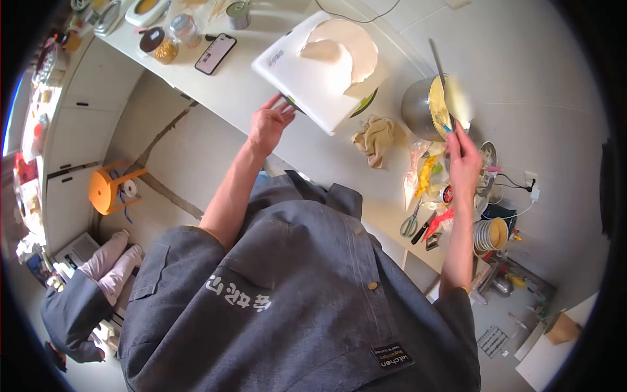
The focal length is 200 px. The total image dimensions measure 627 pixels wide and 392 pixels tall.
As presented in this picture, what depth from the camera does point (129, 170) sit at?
1.141 metres

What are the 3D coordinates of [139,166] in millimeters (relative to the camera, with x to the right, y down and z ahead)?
(-1331, -190, 1160)

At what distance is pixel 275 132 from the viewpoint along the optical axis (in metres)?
0.444

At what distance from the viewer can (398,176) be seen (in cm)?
70.9

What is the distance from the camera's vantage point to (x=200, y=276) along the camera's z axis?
0.183 meters

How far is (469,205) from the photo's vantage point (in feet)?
0.917

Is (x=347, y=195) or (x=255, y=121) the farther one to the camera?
(x=347, y=195)

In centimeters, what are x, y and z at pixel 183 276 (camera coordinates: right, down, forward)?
(-14.0, 9.6, 17.8)

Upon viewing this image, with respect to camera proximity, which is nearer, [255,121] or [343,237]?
[343,237]

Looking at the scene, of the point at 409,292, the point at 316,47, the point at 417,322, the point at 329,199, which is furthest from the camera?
the point at 329,199

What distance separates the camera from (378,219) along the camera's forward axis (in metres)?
0.771

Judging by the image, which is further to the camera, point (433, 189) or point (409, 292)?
point (433, 189)

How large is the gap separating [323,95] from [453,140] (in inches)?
12.22

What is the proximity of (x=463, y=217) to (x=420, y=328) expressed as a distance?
8.84 inches

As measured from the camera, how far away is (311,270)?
0.792 ft

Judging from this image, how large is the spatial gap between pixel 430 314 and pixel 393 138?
60.1cm

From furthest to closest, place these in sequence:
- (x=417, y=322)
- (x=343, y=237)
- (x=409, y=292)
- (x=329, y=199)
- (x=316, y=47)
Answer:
(x=329, y=199) > (x=316, y=47) > (x=343, y=237) > (x=409, y=292) > (x=417, y=322)

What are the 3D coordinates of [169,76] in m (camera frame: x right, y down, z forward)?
(-0.458, -0.376, 0.467)

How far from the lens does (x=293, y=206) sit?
359 mm

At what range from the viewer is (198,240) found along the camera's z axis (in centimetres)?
26.0

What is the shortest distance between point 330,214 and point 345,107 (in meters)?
0.288

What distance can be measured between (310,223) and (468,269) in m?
0.338

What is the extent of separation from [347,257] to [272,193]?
24.2 centimetres
